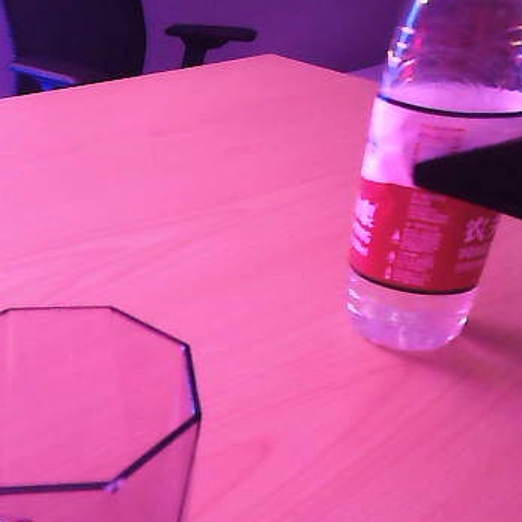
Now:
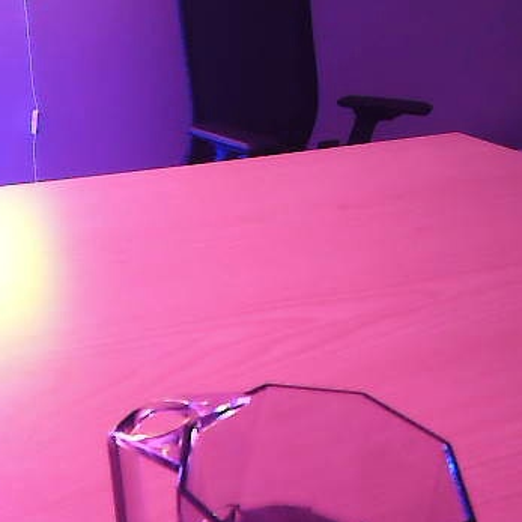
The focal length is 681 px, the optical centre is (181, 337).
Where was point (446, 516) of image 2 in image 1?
[177, 416]
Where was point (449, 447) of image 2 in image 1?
[187, 348]
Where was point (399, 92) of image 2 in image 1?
[226, 19]
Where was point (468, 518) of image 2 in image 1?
[194, 413]
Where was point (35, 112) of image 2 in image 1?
out of view
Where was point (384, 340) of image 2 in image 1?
[192, 262]
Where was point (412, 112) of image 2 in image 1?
[238, 38]
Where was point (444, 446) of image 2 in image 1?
[183, 347]
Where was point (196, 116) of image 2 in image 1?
[17, 52]
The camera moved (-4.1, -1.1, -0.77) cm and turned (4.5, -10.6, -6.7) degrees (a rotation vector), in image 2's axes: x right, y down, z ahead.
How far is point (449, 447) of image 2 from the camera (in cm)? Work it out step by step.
Match in image 1: (187, 348)
Lens distortion: small
Corrected for the turn = (187, 348) rotated by (-4.5, 10.6, 6.7) degrees = (310, 411)
Disparity in x = 310 − 449 = -139 px
Pixels from centre = 310 − 181 = 129 px
Depth = (focal length × move right − pixels from centre × move ahead) ÷ disparity = (681 × (-4.1) − 129 × (-0.77)) ÷ (-139) = (-2792.1 − (-99.33)) ÷ (-139) = -2692.77 ÷ (-139) = 19.4 cm
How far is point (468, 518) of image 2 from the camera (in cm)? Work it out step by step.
Match in image 1: (194, 413)
Lens distortion: small
Corrected for the turn = (194, 413) rotated by (-4.5, 10.6, 6.7) degrees = (310, 478)
Disparity in x = 310 − 468 = -158 px
Pixels from centre = 310 − 181 = 129 px
Depth = (focal length × move right − pixels from centre × move ahead) ÷ disparity = (681 × (-4.1) − 129 × (-0.77)) ÷ (-158) = (-2792.1 − (-99.33)) ÷ (-158) = -2692.77 ÷ (-158) = 17.0 cm
